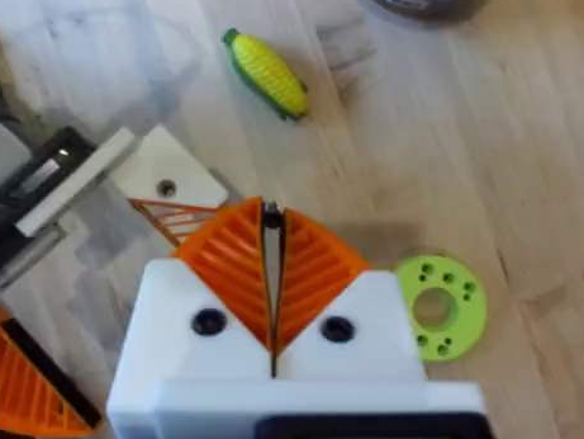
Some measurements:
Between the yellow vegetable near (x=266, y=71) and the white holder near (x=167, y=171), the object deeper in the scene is the yellow vegetable.
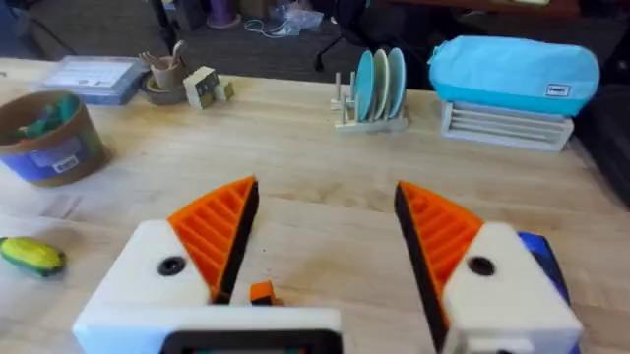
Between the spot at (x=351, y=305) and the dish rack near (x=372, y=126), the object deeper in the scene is the dish rack near (x=372, y=126).
